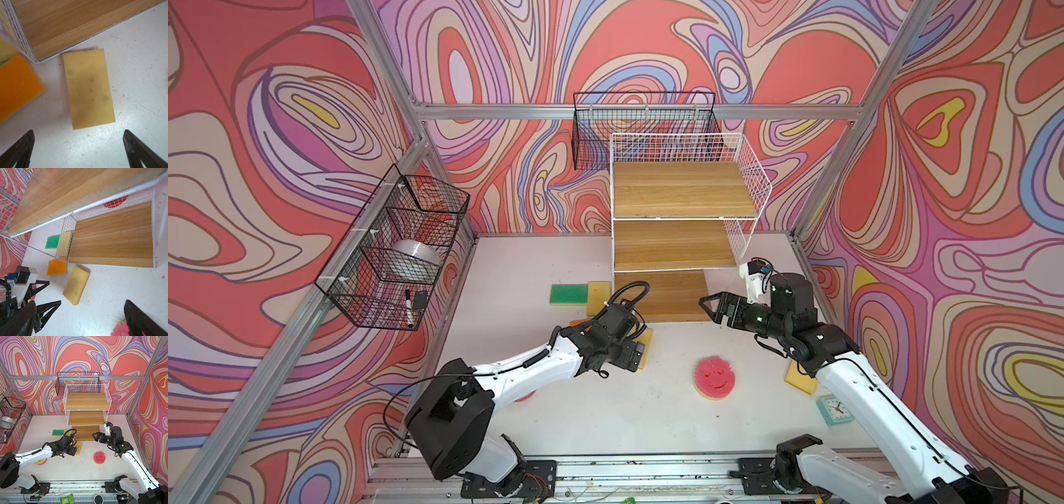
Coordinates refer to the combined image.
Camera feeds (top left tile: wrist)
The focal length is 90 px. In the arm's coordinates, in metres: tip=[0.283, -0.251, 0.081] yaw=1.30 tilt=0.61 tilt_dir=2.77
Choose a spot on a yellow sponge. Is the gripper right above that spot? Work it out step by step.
Yellow sponge: pixel (88, 90)
Where the gripper would land: (75, 121)
Error right in the picture ≈ 0.022 m
Error up in the picture ≈ 0.048 m
Picture right, in the arm's axes = (cos(yaw), sin(yaw)) = (cos(1.30), sin(1.30)) = (0.267, 0.964)
Picture up, in the arm's axes = (-sin(yaw), cos(yaw)) = (-0.964, 0.267)
Move = error right * picture right + error up * picture up = 0.022 * (0.267, 0.964) + 0.048 * (-0.964, 0.267) = (-0.040, 0.034) m
New position = tip + move = (0.283, -0.251) + (-0.040, 0.034) = (0.243, -0.217) m
Distance to move = sqrt((-0.040)^2 + 0.034^2) = 0.052 m
Lined up (within 0.02 m)? 0.052 >= 0.02, so no
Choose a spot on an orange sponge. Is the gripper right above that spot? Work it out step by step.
Orange sponge: pixel (0, 94)
Where the gripper would land: (75, 121)
Error right in the picture ≈ -0.117 m
Error up in the picture ≈ 0.041 m
Picture right, in the arm's axes = (cos(yaw), sin(yaw)) = (cos(1.30), sin(1.30)) = (0.267, 0.964)
Picture up, in the arm's axes = (-sin(yaw), cos(yaw)) = (-0.964, 0.267)
Move = error right * picture right + error up * picture up = -0.117 * (0.267, 0.964) + 0.041 * (-0.964, 0.267) = (-0.071, -0.102) m
New position = tip + move = (0.283, -0.251) + (-0.071, -0.102) = (0.212, -0.353) m
Distance to move = sqrt((-0.071)^2 + (-0.102)^2) = 0.124 m
Lined up (within 0.02 m)? 0.124 >= 0.02, so no
